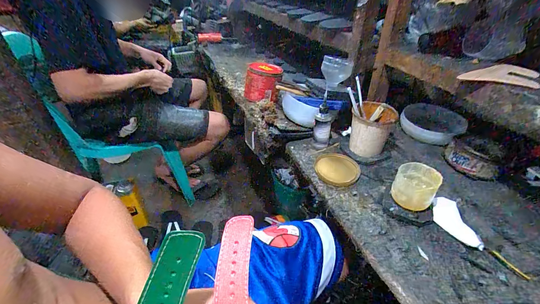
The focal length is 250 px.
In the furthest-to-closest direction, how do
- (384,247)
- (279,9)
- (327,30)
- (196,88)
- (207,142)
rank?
(196,88)
(207,142)
(279,9)
(327,30)
(384,247)

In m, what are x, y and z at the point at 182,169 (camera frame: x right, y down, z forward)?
(-0.391, 0.077, 1.136)

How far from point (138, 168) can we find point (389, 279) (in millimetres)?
1147

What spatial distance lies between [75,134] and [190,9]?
984 millimetres

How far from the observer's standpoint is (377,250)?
1.372ft

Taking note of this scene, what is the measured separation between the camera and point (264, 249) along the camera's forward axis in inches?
17.99

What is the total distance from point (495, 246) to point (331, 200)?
0.26 m

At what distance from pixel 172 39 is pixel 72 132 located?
96.0cm

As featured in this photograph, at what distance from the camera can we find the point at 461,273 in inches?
14.79

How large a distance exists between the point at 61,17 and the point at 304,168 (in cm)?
73.5

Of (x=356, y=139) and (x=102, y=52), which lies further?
(x=102, y=52)

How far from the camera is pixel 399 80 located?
22.31 inches

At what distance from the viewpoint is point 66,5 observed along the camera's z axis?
64.2 cm

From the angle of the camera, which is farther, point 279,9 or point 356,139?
point 279,9

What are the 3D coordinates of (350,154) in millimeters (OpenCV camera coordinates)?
(190, 6, 594)

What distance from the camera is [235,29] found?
129.9cm

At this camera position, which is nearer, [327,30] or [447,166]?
[447,166]

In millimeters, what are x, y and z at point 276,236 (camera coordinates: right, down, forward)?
(13, 168, 505)

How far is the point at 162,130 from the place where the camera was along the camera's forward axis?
1003 mm

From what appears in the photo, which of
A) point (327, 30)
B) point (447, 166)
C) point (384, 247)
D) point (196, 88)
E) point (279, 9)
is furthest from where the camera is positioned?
point (196, 88)

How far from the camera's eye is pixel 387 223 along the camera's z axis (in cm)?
44.5

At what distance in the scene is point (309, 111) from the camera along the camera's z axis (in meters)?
0.63

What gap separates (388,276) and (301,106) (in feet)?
1.33
